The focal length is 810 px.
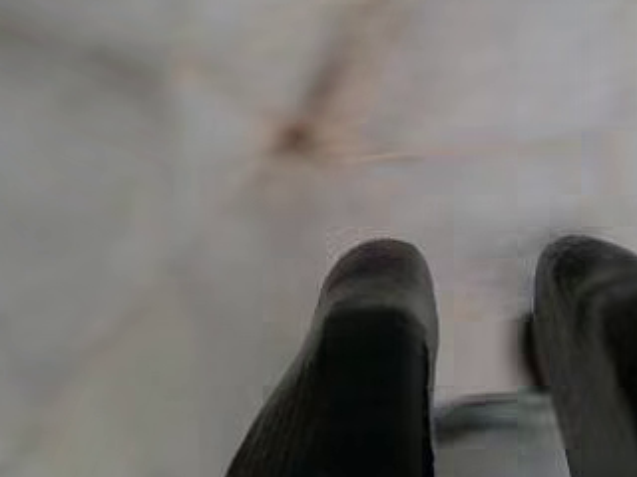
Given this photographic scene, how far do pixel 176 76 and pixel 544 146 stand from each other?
0.375m

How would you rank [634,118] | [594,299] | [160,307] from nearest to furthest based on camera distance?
1. [594,299]
2. [634,118]
3. [160,307]

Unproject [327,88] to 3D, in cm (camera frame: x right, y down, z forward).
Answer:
(0.7, -14.1, 74.0)

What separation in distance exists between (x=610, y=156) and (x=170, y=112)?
0.427 m

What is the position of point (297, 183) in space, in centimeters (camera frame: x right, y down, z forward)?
(-2.0, -5.2, 74.3)

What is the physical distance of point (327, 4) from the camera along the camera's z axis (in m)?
0.751

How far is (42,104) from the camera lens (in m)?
0.848

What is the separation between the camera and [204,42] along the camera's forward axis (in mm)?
793

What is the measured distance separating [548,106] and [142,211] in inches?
16.16

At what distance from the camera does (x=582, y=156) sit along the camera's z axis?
62.6cm

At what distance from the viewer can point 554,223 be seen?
629 millimetres

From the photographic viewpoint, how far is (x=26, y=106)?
33.61 inches

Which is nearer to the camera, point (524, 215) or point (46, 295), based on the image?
point (524, 215)

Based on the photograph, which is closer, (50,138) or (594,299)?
(594,299)

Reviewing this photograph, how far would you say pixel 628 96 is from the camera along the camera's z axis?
0.621 metres

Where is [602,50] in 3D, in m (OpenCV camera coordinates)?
(0.233, -0.156, 0.636)

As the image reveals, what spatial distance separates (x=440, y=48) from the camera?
69.8cm

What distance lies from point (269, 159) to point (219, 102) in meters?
0.081

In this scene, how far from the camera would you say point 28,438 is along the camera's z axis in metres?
0.845

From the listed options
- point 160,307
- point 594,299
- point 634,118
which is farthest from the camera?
point 160,307

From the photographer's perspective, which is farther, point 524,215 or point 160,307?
point 160,307

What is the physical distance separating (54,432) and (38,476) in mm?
48

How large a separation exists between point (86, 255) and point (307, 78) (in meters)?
0.291
